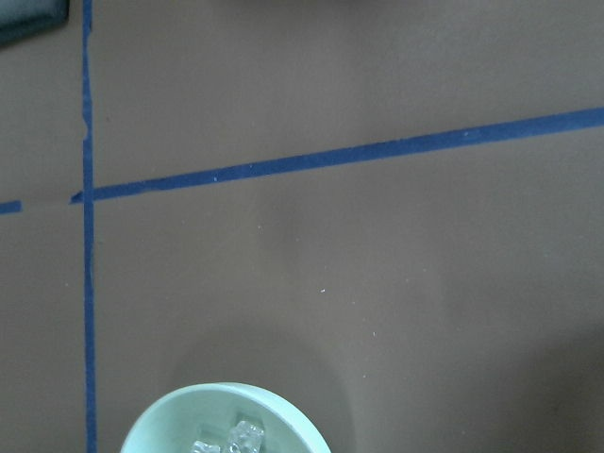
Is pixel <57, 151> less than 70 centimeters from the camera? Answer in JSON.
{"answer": true}
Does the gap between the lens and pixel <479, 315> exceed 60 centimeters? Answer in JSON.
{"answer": false}
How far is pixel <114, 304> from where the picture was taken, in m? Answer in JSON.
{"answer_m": 0.326}
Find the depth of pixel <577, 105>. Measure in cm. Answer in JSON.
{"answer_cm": 23.5}
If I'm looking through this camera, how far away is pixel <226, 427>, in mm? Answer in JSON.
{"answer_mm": 275}
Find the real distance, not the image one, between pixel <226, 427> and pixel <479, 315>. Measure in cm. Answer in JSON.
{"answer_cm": 16.8}
